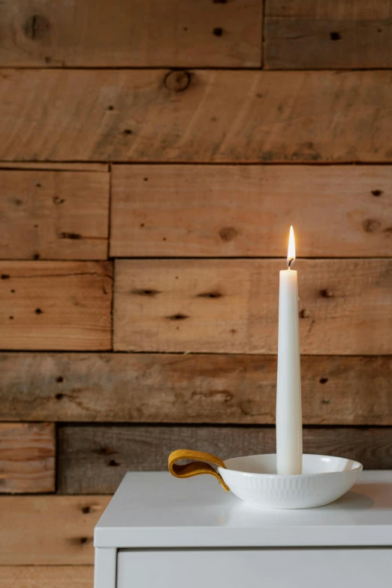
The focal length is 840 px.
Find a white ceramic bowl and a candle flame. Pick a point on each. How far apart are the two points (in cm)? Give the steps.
White ceramic bowl: pixel (290, 488), depth ≈ 81.4 cm
Candle flame: pixel (290, 248), depth ≈ 88.1 cm
Gap across the image ≈ 23.5 cm
Depth gap = 88.1 − 81.4 = 6.7 cm
Distance = √(gap across the image² + depth gap²) = √(23.5² + 6.7²) = 24.4 cm
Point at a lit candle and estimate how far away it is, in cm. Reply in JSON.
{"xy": [287, 375], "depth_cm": 84.6}
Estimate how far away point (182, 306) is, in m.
1.08
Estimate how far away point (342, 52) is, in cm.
109.4
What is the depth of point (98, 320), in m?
1.08
